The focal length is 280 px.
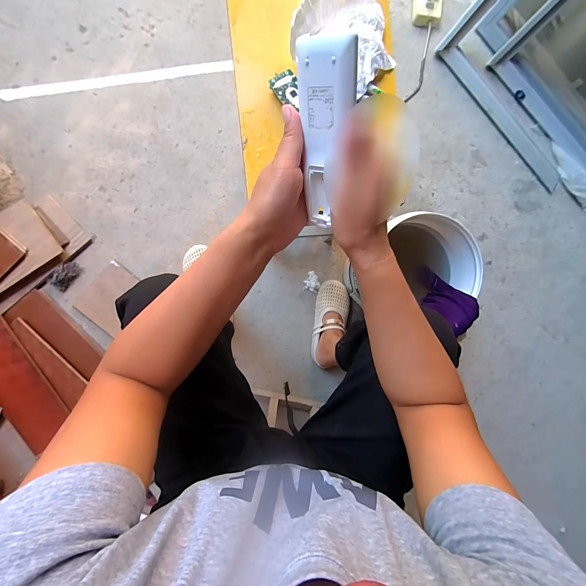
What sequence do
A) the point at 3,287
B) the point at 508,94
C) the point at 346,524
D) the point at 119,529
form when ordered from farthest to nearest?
1. the point at 508,94
2. the point at 3,287
3. the point at 346,524
4. the point at 119,529

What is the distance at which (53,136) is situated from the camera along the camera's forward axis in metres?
0.77

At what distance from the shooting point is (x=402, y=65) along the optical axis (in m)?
0.86

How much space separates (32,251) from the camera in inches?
29.62

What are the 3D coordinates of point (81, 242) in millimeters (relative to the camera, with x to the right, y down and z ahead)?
(-586, -141, 783)

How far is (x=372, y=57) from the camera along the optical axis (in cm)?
38.9

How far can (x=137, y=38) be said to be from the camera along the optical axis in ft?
2.54

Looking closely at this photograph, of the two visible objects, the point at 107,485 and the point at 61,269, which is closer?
the point at 107,485

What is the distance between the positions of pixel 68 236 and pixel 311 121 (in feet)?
2.69

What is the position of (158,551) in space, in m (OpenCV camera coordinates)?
(-0.083, 0.158, 0.173)

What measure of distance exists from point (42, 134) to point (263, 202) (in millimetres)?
903

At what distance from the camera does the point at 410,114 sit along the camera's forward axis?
33.23 inches

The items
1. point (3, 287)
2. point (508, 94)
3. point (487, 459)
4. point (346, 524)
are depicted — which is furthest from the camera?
point (508, 94)

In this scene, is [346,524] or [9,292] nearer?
[346,524]

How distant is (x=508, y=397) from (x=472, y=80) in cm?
100.7

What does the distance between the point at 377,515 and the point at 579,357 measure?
1149mm

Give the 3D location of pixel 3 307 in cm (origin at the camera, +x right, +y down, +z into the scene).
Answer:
(-76.5, 3.7, 74.6)

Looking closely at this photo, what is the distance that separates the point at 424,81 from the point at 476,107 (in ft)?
0.62

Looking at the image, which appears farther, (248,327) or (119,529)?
(248,327)

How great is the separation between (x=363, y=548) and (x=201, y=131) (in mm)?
952

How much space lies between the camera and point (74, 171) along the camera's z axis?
779mm

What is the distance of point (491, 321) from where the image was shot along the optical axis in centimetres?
91.2

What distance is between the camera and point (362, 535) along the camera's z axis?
20.4 centimetres
